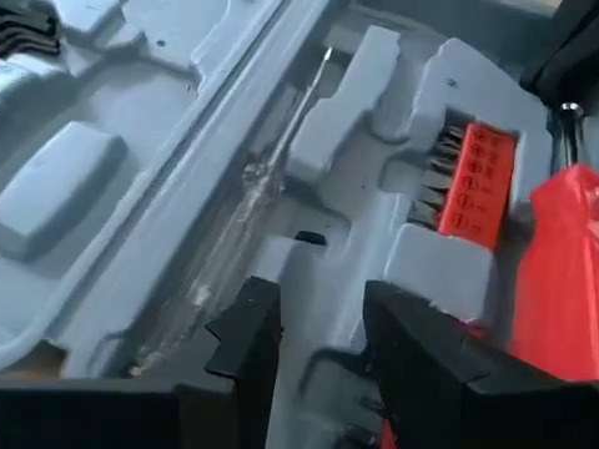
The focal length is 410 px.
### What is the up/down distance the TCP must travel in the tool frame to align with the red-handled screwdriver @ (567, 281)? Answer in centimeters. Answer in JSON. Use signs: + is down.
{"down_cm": -0.8}

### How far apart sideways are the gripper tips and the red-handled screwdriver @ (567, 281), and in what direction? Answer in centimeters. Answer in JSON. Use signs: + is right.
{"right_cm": 6.1}

